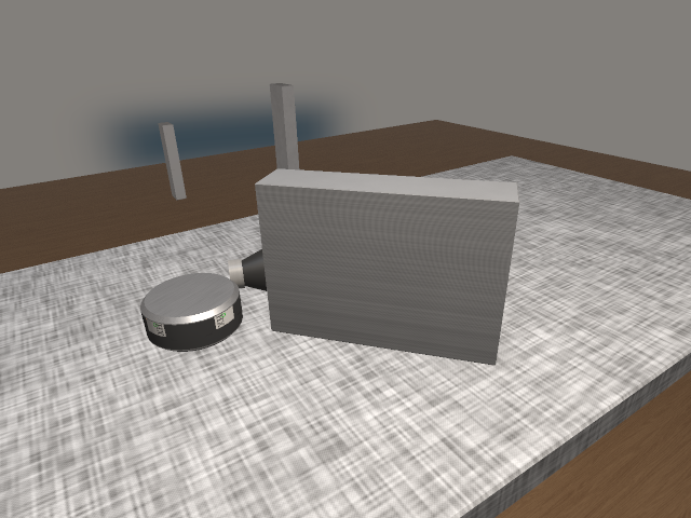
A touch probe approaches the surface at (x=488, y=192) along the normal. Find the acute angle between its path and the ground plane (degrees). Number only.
90
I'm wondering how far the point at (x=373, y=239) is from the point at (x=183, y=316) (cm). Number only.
16.9
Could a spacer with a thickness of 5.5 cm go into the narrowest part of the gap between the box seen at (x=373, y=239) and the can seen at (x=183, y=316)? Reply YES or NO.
NO.
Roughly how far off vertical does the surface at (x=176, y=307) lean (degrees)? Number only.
90
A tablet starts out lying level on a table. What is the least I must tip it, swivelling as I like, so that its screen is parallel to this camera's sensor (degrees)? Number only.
64
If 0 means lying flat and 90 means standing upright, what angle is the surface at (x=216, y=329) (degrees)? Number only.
90
